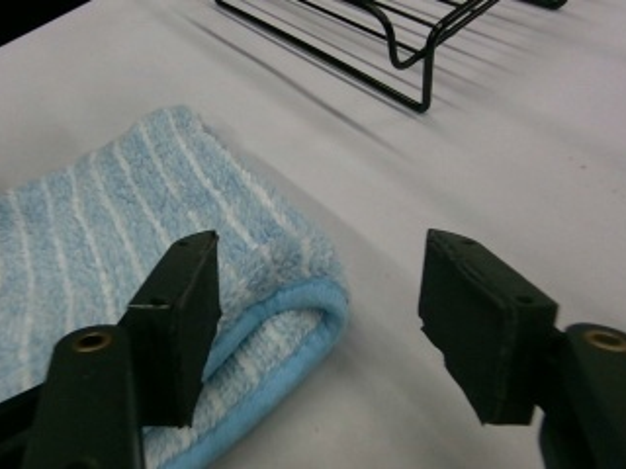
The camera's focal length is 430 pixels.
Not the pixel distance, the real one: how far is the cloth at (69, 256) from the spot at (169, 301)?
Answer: approx. 12cm
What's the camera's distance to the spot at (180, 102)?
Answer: approx. 25cm
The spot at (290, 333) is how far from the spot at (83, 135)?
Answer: approx. 19cm
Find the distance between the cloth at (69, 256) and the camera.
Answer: approx. 17cm
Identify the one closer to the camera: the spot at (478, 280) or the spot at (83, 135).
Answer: the spot at (478, 280)
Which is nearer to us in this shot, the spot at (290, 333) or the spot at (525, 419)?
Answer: the spot at (525, 419)
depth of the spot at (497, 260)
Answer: approx. 9cm
